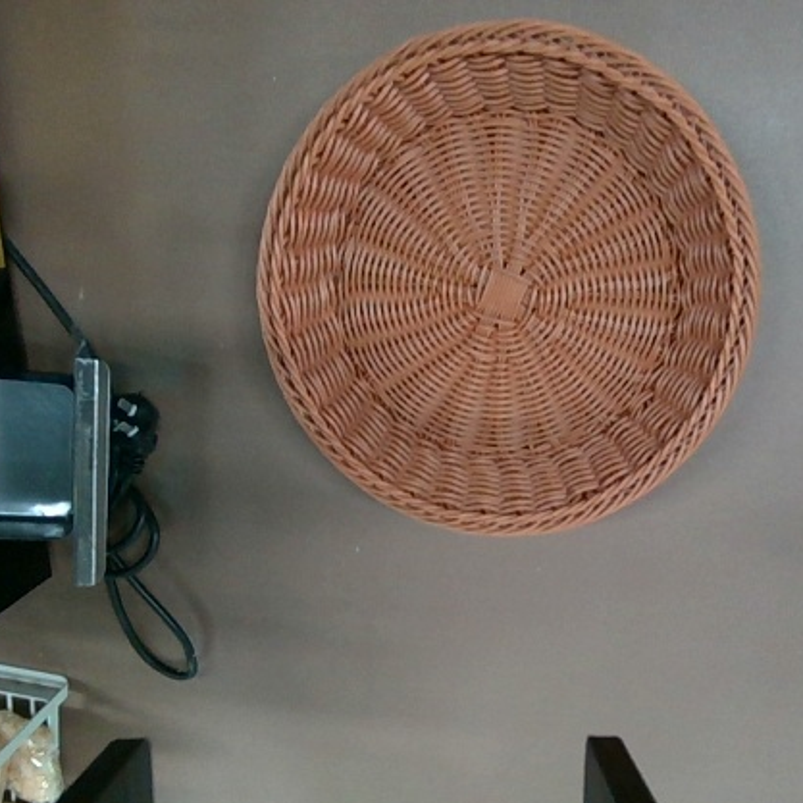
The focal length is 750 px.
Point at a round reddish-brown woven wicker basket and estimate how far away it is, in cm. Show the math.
Pixel: (509, 260)
Endpoints: (259, 277), (757, 277)
Size in the image = 757 - 259 = 498 px
True size ≈ 29.0 cm
Distance from the camera = focal length * true size / size in the image = 750 * 29.0 / 498 = 43.7 cm
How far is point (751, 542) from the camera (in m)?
0.529
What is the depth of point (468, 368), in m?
0.491
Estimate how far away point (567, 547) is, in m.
0.541
